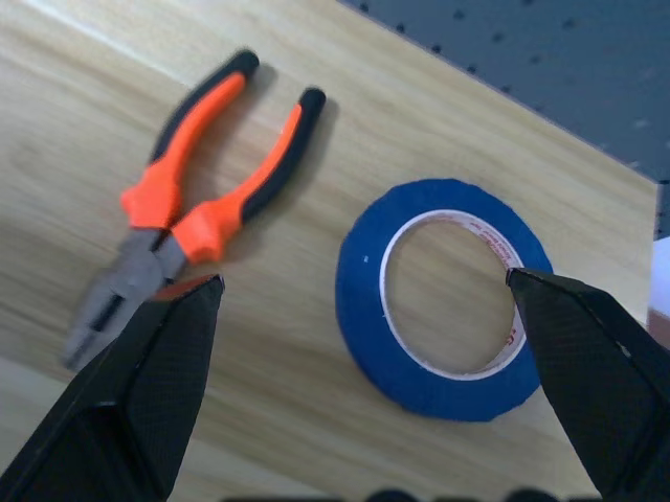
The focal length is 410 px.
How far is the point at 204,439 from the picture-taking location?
0.501ft

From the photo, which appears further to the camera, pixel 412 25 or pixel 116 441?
pixel 412 25

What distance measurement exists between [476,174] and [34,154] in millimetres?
210

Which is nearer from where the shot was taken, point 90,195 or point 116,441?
point 116,441

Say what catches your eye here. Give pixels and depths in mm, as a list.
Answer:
- tape (361, 303): 174 mm

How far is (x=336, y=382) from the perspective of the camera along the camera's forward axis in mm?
171

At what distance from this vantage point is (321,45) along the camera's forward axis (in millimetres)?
222

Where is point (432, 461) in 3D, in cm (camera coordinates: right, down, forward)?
(4.4, 8.9, 17.4)

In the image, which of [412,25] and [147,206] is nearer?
[147,206]

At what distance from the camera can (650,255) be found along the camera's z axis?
24.4 centimetres

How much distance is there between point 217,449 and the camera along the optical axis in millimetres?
153

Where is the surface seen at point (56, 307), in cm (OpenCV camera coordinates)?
(-10.0, 2.0, 15.0)

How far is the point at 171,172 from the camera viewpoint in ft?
0.51

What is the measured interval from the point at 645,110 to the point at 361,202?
0.565 feet

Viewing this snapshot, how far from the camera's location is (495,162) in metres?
0.23

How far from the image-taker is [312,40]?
0.22 metres

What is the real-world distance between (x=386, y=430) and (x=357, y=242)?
8.0 cm

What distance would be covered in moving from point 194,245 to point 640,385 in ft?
0.44
